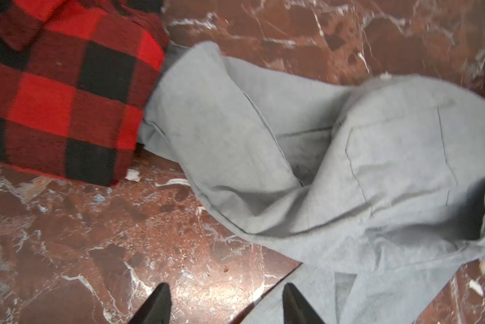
Input: How far sideways must you move the gripper to be aligned with the plaid shirt at (x=48, y=68)? Round it.
Output: Left by 14 cm.
Input: In the camera on the hand, the plaid shirt at (x=48, y=68) is how much up or down from the gripper center line? Round it.
Output: Up by 9 cm.
Input: From the fingertips, how far forward (along the gripper axis) is the plaid shirt at (x=48, y=68)? Round it.
Output: 12 cm.
